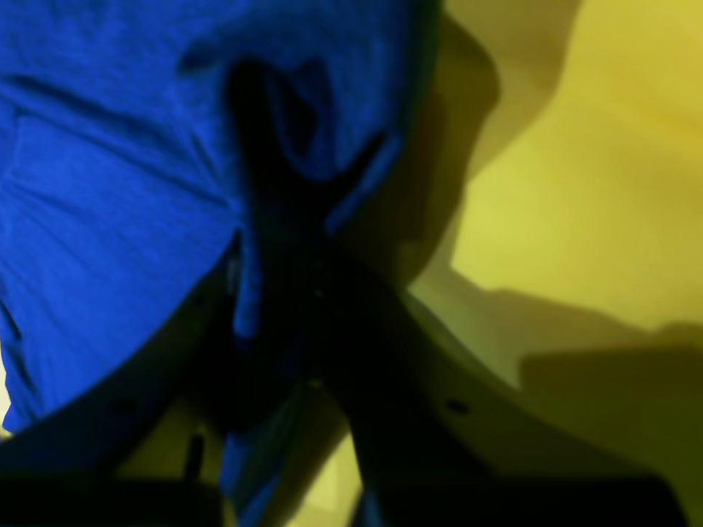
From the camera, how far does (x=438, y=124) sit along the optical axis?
3.74 inches

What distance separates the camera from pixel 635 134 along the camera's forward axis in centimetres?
8.1

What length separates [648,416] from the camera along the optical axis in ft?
0.296

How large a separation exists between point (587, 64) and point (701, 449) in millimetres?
80

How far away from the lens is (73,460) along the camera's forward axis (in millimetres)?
45

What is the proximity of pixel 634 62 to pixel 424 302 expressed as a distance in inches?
2.50

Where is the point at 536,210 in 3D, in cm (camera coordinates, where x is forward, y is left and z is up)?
(9.4, -4.1, 1.2)

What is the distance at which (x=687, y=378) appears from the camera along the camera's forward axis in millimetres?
85

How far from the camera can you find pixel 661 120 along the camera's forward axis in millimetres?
79

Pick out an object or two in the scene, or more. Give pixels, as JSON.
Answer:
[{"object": "T-shirt", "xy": [100, 182]}]

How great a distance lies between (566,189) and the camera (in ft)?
0.293

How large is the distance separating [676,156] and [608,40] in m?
0.025

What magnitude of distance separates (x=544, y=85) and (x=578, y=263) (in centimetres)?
3.8

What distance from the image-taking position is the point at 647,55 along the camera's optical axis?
0.078m

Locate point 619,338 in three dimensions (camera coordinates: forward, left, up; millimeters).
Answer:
(90, -56, -16)
